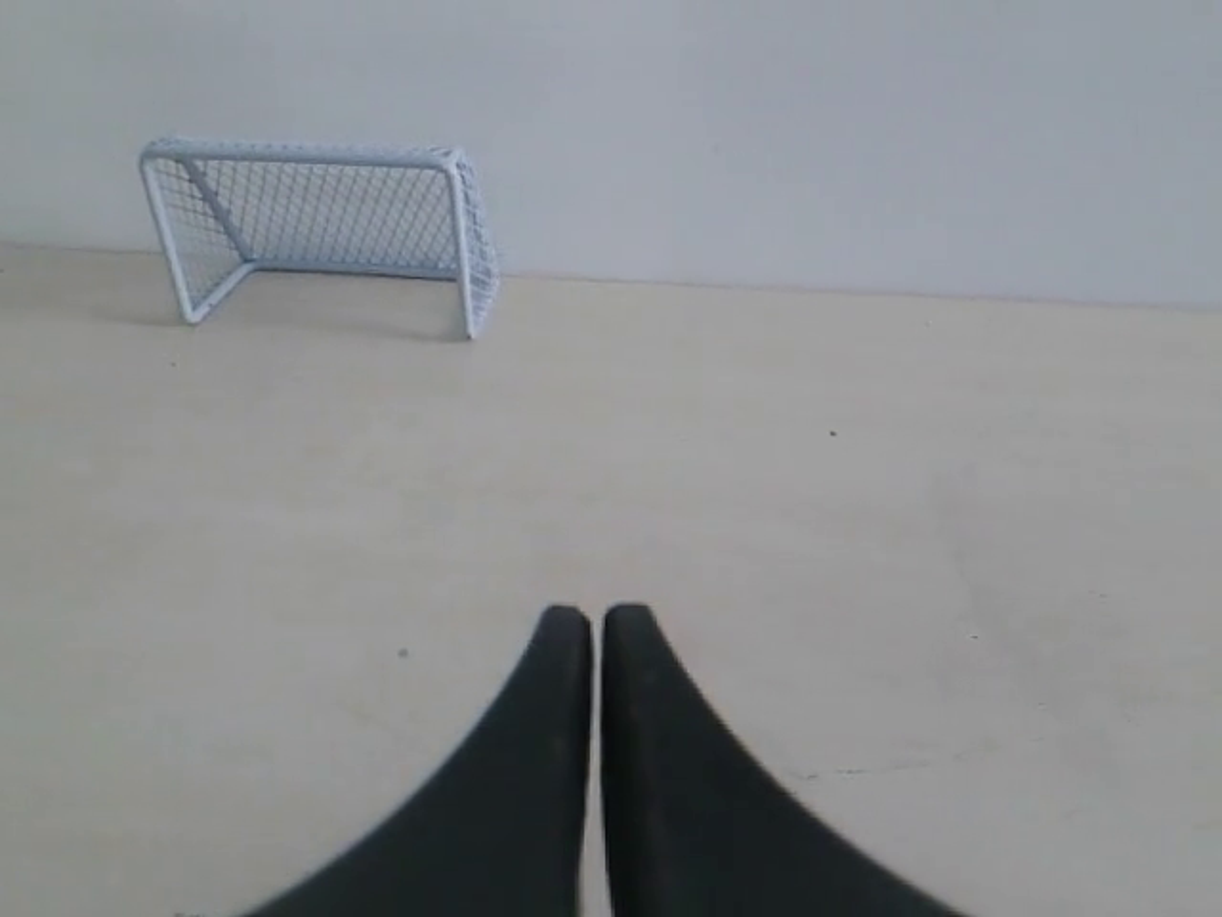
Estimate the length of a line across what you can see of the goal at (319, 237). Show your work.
Real size ~ 21.0 cm
Opposite edges: (158, 232), (488, 243)
Apparent size = sqrt((488 - 158)**2 + (243 - 232)**2) = 330 px
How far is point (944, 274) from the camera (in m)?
0.651
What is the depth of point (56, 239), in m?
0.736
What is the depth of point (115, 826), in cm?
34.9
